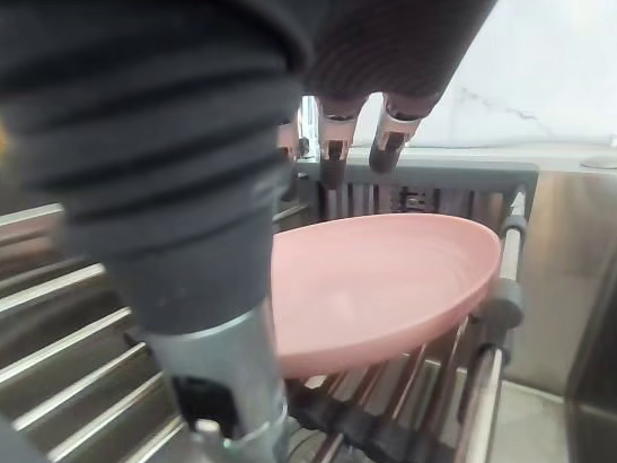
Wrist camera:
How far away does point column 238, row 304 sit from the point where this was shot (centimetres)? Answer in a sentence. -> The distance from the camera to point column 238, row 304 is 6.1 centimetres.
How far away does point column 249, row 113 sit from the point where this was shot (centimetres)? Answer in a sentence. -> The distance from the camera to point column 249, row 113 is 5.2 centimetres.
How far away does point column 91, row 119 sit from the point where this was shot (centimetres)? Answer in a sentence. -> The distance from the camera to point column 91, row 119 is 4.3 centimetres.
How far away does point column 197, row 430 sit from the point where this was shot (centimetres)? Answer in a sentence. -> The distance from the camera to point column 197, row 430 is 6.8 centimetres.
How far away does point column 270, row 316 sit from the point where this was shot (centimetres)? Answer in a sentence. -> The distance from the camera to point column 270, row 316 is 7.2 centimetres.
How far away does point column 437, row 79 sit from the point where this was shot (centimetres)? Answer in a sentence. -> The distance from the camera to point column 437, row 79 is 8.9 centimetres.
